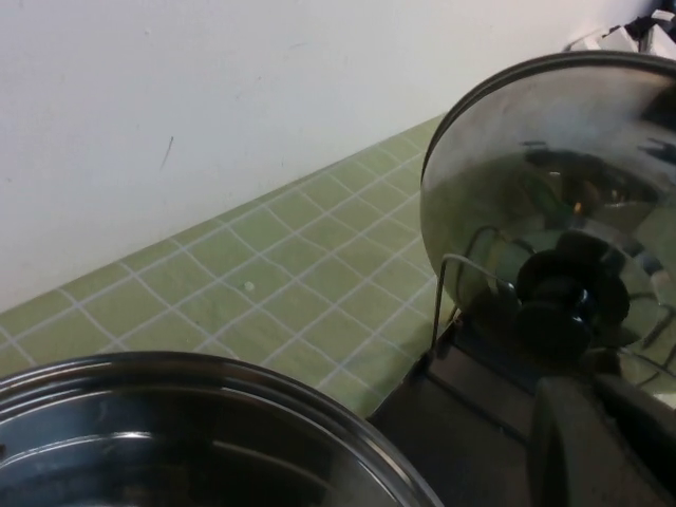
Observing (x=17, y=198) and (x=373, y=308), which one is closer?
(x=17, y=198)

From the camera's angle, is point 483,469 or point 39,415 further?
point 483,469

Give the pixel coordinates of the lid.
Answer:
(528, 158)

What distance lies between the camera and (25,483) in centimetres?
27.2

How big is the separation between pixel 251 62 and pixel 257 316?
198 millimetres

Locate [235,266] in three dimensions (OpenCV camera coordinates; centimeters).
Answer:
(-8.6, 0.4, 55.6)

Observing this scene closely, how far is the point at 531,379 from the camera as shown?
1.745ft

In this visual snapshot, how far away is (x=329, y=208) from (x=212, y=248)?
0.496 feet

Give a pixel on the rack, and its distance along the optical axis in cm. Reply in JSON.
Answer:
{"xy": [465, 406], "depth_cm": 49.1}

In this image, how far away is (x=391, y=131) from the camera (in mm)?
749

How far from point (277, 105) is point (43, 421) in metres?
0.35

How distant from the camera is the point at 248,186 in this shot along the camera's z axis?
0.59m

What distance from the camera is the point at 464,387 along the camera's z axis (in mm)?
506

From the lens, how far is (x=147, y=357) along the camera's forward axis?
278mm

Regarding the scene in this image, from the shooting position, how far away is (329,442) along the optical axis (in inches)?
11.43

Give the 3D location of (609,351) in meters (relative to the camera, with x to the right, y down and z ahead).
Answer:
(0.149, 0.048, 0.347)

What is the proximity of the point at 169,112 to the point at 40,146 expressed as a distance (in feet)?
0.32

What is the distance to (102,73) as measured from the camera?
38.5cm
